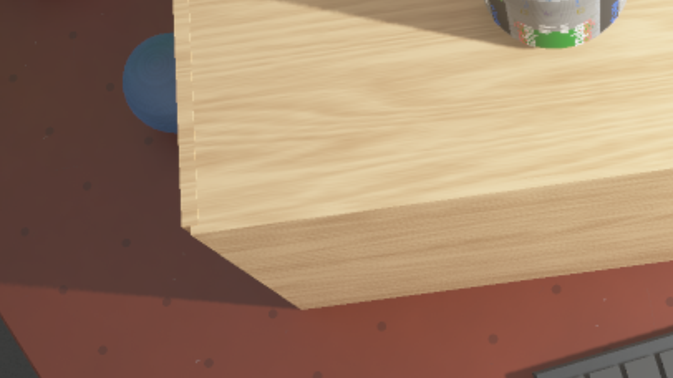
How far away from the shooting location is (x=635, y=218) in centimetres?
49.5

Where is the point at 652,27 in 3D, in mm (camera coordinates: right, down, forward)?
(129, -66, 444)

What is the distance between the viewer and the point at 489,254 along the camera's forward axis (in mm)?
539

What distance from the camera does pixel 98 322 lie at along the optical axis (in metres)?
0.652

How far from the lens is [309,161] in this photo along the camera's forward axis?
46.1cm

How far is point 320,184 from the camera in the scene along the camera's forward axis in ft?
1.501

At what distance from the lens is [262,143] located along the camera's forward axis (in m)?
0.468

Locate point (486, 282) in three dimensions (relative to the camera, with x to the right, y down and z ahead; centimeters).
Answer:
(8.1, 5.1, 60.0)

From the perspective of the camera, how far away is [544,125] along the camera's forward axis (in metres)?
0.443

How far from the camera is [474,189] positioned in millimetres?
442

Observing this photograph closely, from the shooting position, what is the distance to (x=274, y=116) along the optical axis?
47.0 centimetres
